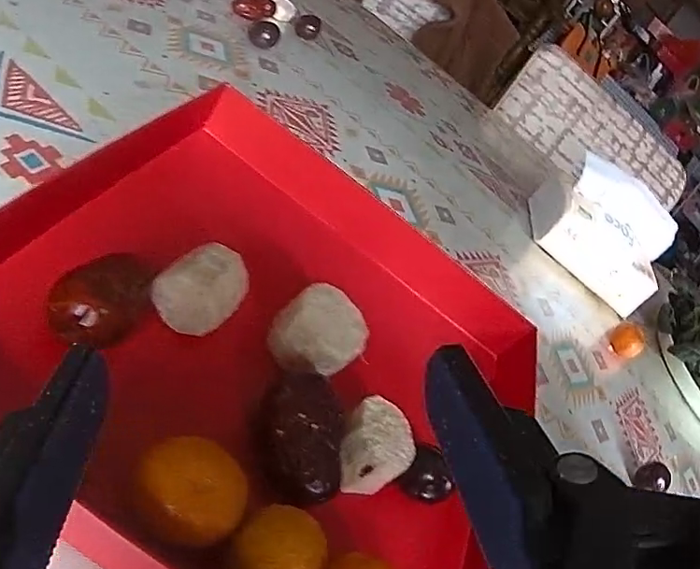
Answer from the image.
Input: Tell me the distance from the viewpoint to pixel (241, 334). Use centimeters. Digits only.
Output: 24
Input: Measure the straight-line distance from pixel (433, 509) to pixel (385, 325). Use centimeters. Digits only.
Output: 10
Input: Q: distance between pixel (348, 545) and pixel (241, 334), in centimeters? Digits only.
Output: 10
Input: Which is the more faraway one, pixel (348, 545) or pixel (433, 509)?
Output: pixel (433, 509)
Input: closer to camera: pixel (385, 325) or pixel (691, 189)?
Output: pixel (385, 325)
